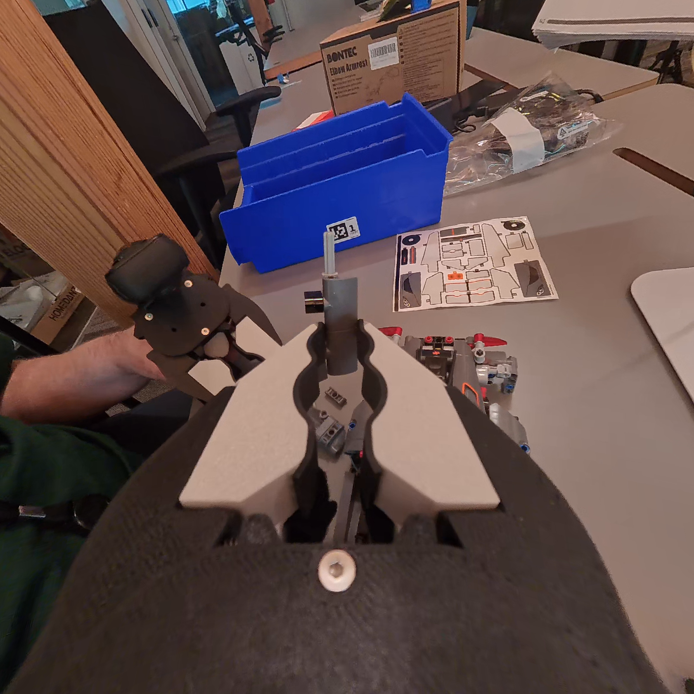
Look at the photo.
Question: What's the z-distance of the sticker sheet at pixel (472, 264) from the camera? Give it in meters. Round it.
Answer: It's 0.37 m away.

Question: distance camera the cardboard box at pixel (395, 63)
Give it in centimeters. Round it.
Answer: Looks like 67 cm.

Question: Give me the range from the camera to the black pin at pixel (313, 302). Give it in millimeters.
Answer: It's about 140 mm away.

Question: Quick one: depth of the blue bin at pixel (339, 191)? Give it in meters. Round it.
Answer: 0.37 m.

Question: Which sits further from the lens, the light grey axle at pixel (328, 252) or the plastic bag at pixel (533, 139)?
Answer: The farther one is the plastic bag.

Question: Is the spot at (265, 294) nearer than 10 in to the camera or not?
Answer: no

